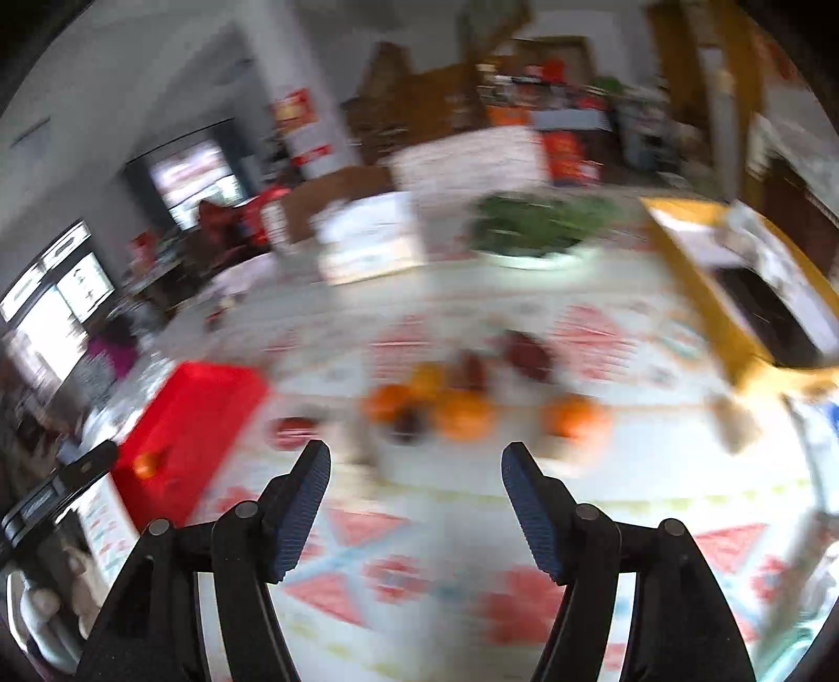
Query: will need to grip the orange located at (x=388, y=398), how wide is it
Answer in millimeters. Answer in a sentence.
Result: The orange located at (x=388, y=398) has a width of 35 mm.
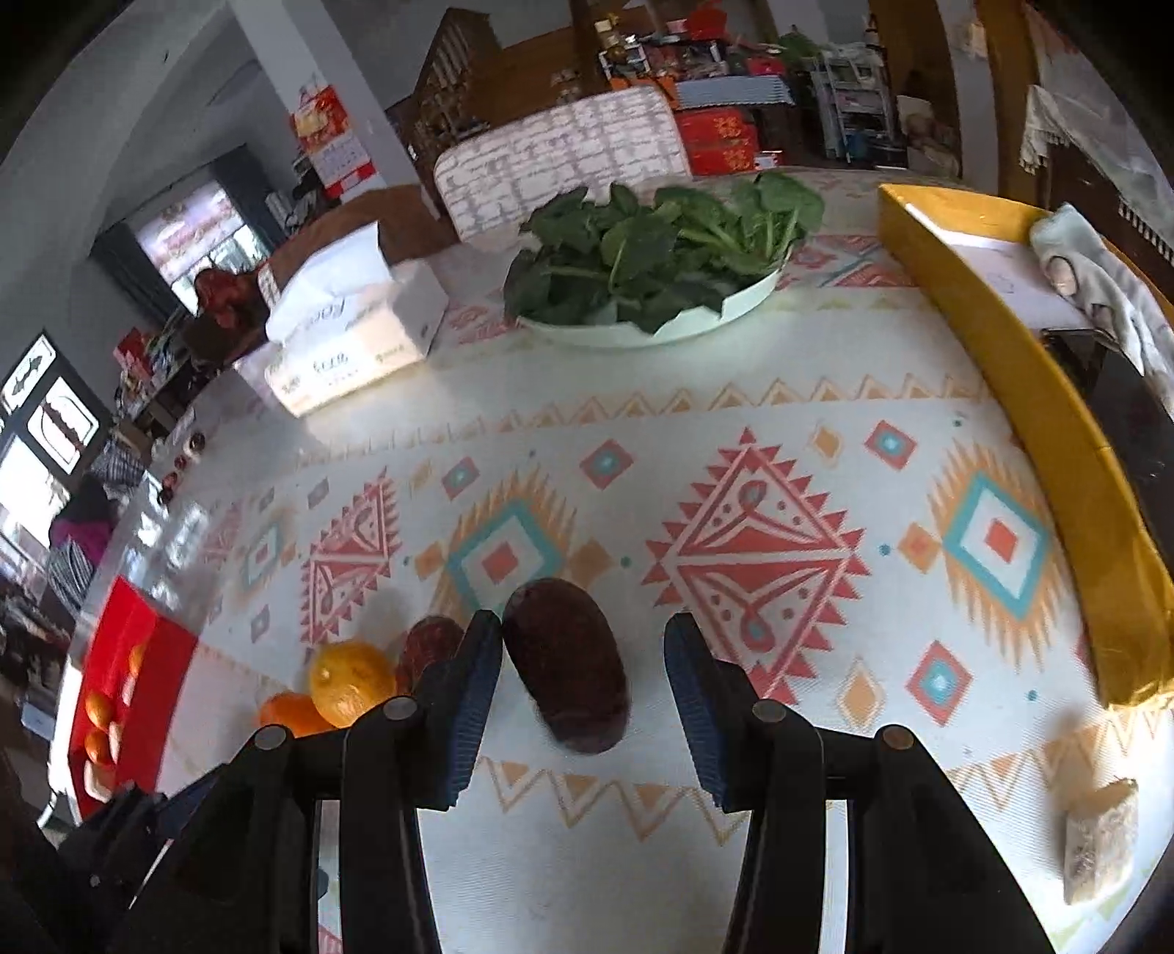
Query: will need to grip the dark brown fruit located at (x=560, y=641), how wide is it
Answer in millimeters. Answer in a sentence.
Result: The dark brown fruit located at (x=560, y=641) has a width of 25 mm.
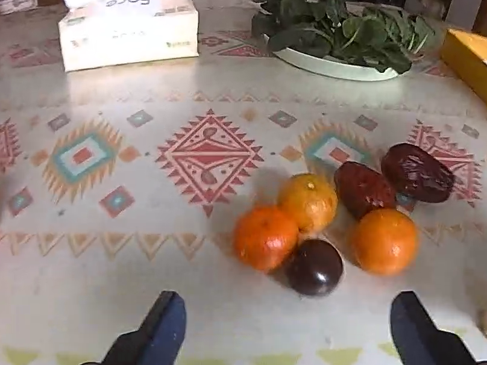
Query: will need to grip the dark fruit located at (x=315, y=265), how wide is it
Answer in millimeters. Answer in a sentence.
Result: The dark fruit located at (x=315, y=265) has a width of 26 mm.
